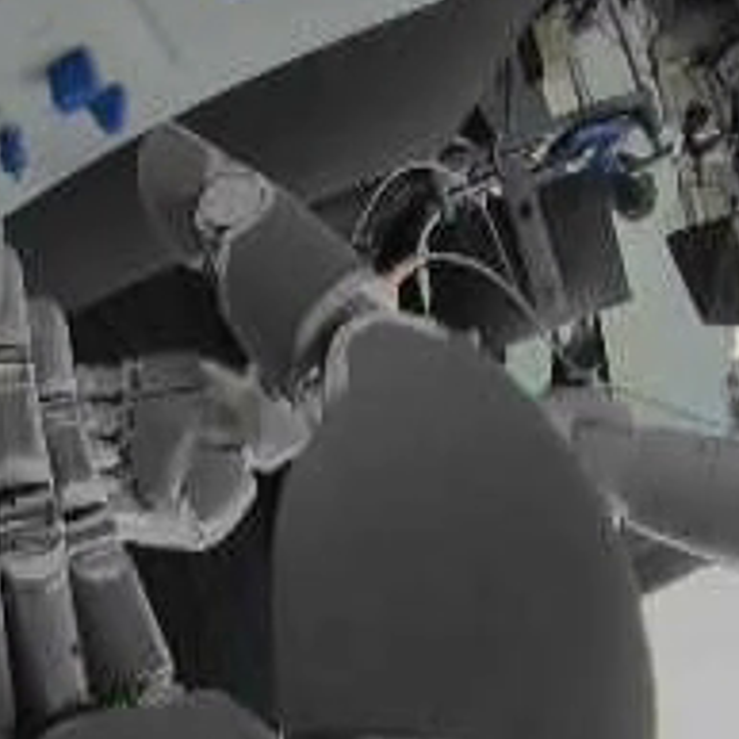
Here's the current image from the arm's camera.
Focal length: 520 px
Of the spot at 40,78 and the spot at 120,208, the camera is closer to the spot at 40,78.
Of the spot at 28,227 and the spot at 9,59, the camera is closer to the spot at 9,59.
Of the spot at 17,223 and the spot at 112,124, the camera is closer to the spot at 112,124.
